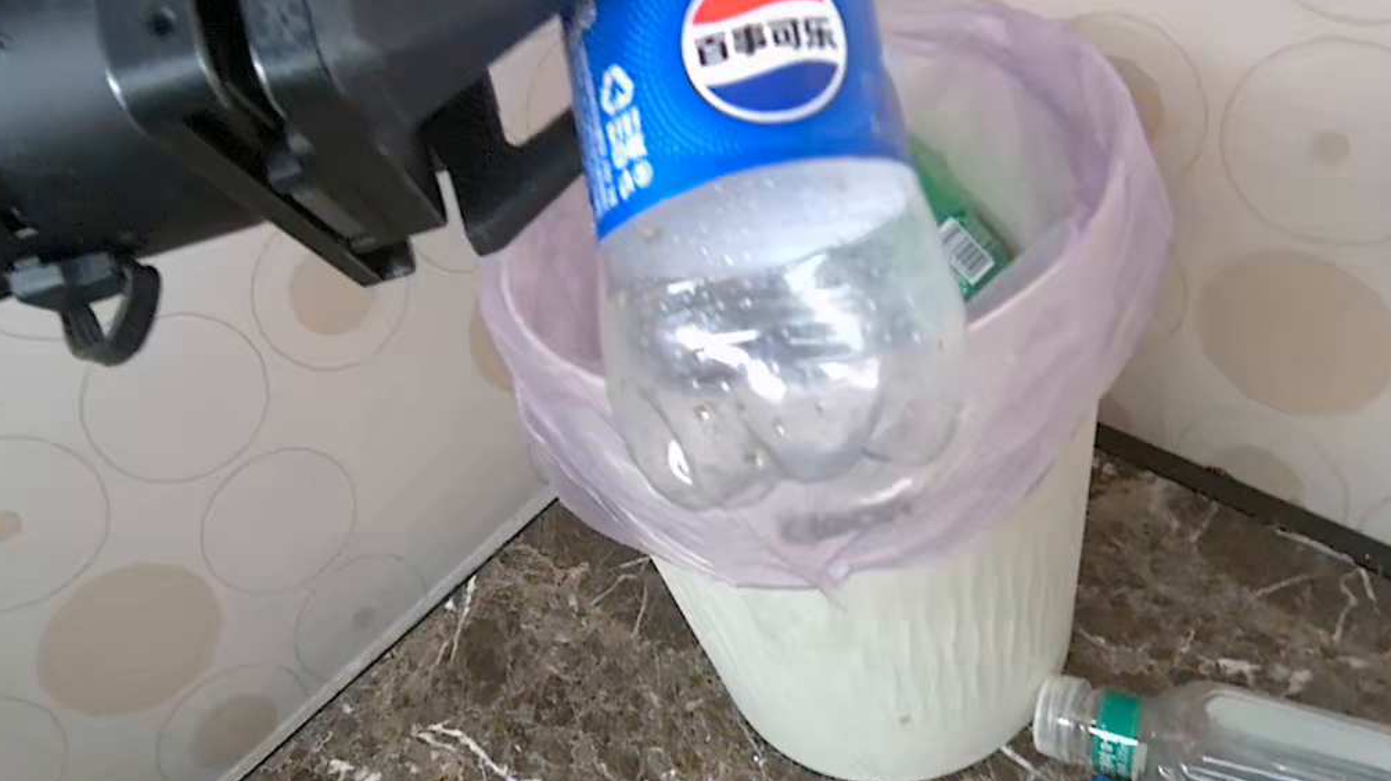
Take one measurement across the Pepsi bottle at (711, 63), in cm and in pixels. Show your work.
Real span ≈ 5.3 cm
Endpoints: (572, 80), (880, 44)
Span in the image = √((880 − 572)² + (80 − 44)²) = 310 px
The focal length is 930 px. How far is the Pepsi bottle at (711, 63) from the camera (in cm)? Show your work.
Distance from the camera = focal length × real span / span in the image = 930 × 5.3 / 310 = 15.9 cm
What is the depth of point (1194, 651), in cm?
51.8
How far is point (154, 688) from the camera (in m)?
0.628
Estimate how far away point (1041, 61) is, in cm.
41.1
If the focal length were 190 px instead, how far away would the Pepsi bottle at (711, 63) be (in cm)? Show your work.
Distance from the camera = focal length × real span / span in the image = 190 × 5.3 / 310 = 3.2 cm
